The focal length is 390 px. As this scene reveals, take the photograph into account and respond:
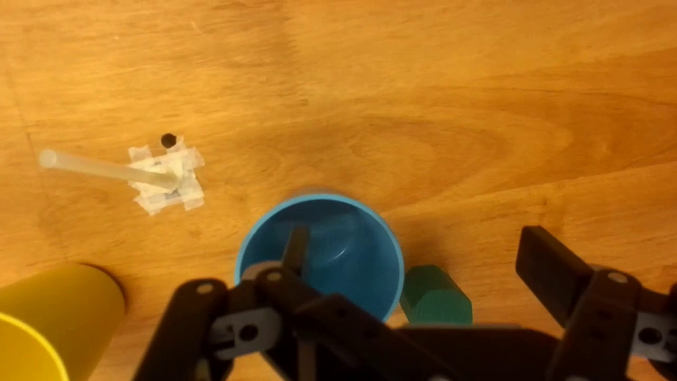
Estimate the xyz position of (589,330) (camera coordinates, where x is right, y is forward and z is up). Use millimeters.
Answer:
(55, 85, -30)

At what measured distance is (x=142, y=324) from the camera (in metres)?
0.262

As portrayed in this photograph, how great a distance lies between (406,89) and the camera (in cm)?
24.7

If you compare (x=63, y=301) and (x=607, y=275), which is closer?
(x=607, y=275)

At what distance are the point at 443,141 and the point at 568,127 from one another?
86 millimetres

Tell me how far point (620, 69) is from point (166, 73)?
29.0 cm

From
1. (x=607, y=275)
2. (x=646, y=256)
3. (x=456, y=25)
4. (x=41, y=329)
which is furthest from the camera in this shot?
(x=646, y=256)

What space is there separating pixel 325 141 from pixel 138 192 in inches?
4.81

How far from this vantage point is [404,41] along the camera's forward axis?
24.1 centimetres

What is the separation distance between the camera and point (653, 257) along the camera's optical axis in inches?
11.20

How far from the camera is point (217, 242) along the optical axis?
0.839ft

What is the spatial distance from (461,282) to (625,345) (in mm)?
199

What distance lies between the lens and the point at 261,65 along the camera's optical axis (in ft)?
0.778

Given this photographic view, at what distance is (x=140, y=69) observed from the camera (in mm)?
232

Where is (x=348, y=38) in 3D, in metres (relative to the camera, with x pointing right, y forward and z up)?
(0.006, 0.238, 0.095)

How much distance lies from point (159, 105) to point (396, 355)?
0.717ft

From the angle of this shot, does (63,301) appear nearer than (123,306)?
Yes

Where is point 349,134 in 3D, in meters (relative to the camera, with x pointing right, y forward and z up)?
(0.006, 0.249, 0.037)

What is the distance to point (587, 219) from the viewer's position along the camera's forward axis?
0.274 meters

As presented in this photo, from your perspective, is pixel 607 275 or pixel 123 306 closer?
pixel 607 275

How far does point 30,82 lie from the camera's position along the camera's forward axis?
22.8 cm

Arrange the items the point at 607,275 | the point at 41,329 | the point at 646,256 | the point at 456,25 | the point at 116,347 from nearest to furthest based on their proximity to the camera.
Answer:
the point at 607,275, the point at 41,329, the point at 456,25, the point at 116,347, the point at 646,256

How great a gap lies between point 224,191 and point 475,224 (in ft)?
0.559
